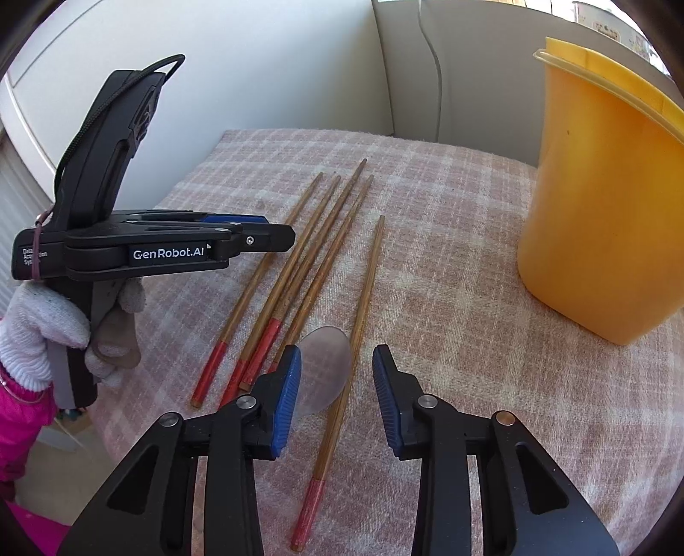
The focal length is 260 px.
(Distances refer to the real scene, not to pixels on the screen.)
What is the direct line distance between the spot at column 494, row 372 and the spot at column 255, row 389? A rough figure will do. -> ~0.12 meters
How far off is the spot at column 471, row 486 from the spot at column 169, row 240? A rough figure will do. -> ~0.19 meters
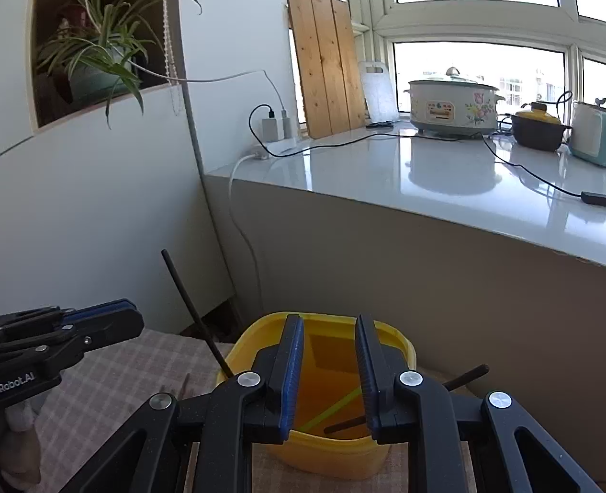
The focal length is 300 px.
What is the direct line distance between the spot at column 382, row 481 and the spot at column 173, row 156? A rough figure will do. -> ~0.61 meters
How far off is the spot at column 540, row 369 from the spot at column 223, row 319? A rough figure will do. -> ~0.74 meters
